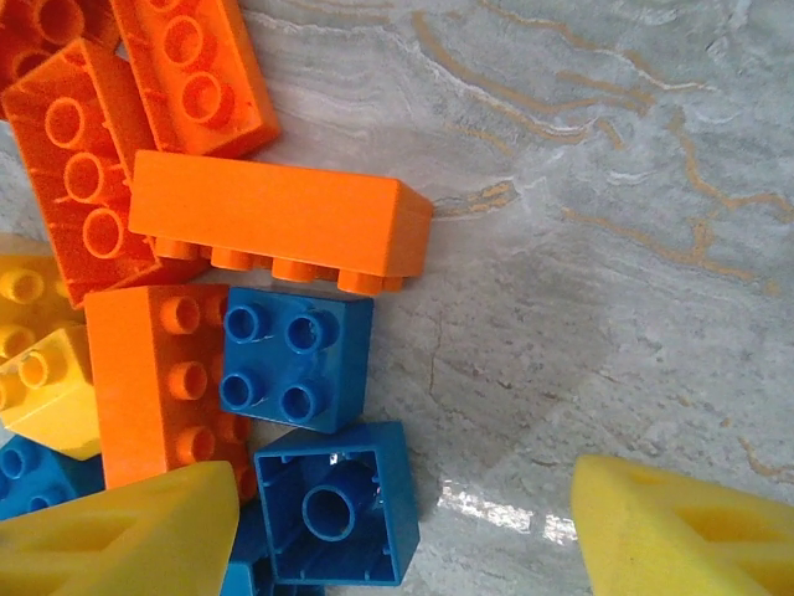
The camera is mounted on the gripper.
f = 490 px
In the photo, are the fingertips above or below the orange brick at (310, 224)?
Below.

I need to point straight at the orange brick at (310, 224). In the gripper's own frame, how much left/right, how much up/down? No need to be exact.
Left 2 cm / up 4 cm.

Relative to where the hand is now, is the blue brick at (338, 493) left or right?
Left.

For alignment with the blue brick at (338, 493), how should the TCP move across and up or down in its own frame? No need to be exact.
Left 2 cm / down 2 cm.

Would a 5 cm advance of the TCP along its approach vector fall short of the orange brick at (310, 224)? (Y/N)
N.

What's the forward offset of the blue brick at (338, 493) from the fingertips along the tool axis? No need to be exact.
Roughly 2 cm.

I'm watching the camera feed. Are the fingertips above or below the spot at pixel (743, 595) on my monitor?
Above.

